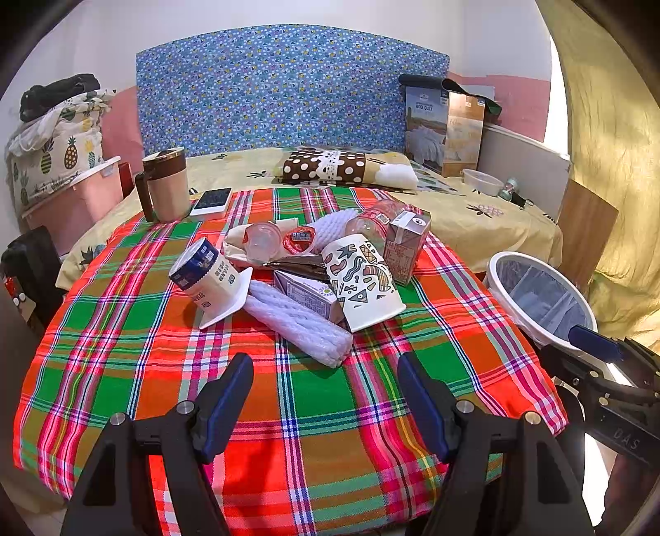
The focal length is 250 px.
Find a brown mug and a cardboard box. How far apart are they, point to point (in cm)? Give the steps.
Brown mug: at (161, 185), depth ≈ 35.3 cm
Cardboard box: at (406, 233), depth ≈ 24.6 cm
Offset across the image ≈ 39.6 cm
Depth offset = 35.3 - 24.6 = 10.7 cm
Straight-line distance = √(offset across the image² + depth offset²) = √(39.6² + 10.7²) = 41.0 cm
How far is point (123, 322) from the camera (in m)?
0.215
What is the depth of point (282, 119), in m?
1.193
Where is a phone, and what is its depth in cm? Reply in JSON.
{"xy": [211, 205], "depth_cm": 42.9}
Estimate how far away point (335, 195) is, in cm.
47.1
